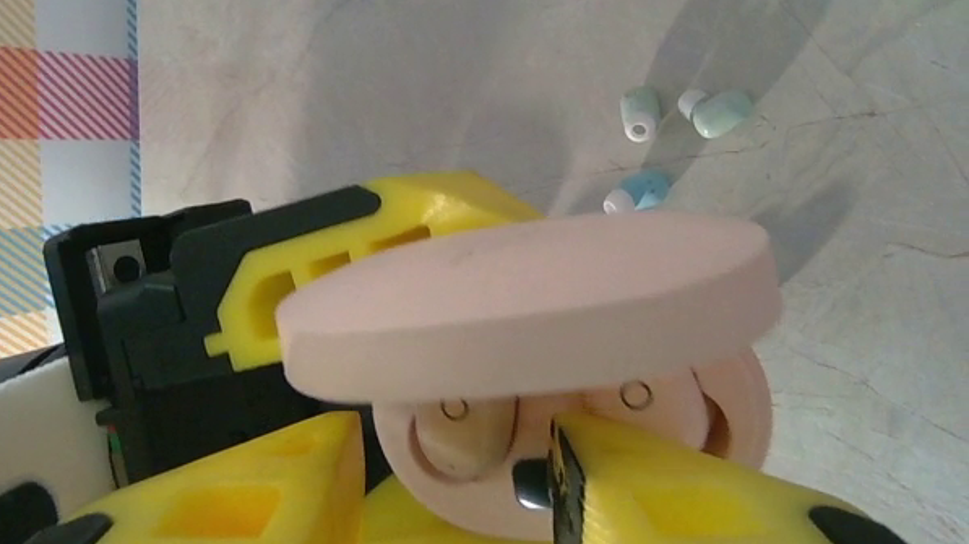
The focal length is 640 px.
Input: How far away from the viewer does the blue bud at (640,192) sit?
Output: 0.264 m.
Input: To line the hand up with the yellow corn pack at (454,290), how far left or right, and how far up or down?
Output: Not in the image.
